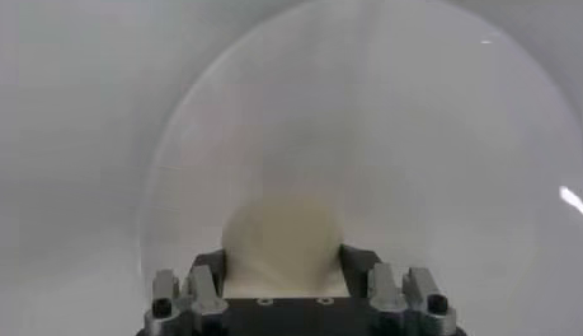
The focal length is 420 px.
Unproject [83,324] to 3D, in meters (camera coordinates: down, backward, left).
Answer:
(0.097, -0.253, 0.130)

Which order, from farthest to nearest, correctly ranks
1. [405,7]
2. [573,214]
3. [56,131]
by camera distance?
[573,214]
[405,7]
[56,131]

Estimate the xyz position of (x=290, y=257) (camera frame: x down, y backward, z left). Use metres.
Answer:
(0.048, -0.227, 0.001)

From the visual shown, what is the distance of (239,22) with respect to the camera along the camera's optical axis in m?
0.266

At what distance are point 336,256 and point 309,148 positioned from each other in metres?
0.075

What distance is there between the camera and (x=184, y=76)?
0.260 meters

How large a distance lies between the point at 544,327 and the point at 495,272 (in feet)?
0.193

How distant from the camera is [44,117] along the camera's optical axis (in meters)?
0.244

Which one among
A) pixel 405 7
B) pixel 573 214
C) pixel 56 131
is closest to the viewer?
pixel 56 131

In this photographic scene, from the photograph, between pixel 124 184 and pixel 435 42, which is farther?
pixel 435 42

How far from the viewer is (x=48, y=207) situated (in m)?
0.246

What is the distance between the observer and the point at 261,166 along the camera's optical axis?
26.7cm

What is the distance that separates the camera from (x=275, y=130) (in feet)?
0.878

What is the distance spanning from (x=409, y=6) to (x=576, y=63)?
0.143 meters

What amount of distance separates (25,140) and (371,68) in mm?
222

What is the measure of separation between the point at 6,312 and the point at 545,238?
1.209 feet

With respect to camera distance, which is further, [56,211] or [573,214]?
[573,214]

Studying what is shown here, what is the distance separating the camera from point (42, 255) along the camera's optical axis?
0.247m

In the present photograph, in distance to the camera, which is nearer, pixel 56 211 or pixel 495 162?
pixel 56 211

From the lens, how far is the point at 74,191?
0.249 meters

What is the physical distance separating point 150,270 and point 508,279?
25.0cm

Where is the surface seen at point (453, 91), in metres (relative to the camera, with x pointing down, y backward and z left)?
(-0.052, -0.293, -0.110)

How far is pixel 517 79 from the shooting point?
0.299 metres
